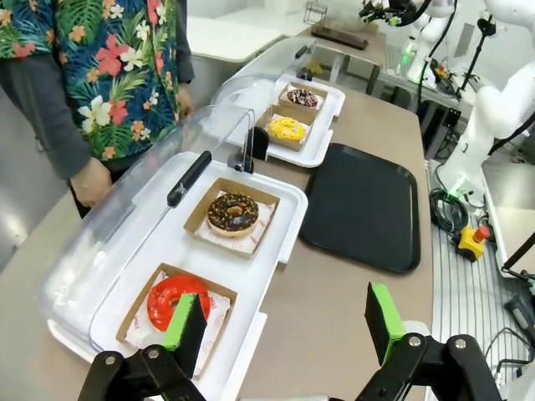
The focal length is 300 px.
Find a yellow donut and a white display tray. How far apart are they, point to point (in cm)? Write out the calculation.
Yellow donut: at (288, 129), depth ~ 74.1 cm
White display tray: at (168, 244), depth ~ 50.4 cm
Gap in the image plane ~ 34.2 cm
Depth gap = 74.1 - 50.4 = 23.7 cm
Straight-line distance = sqrt(gap in the image plane**2 + depth gap**2) = sqrt(34.2**2 + 23.7**2) = 41.6 cm
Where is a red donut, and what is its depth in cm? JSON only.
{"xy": [164, 296], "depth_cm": 40.3}
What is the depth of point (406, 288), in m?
0.51
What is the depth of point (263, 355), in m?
0.40
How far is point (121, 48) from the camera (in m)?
0.48
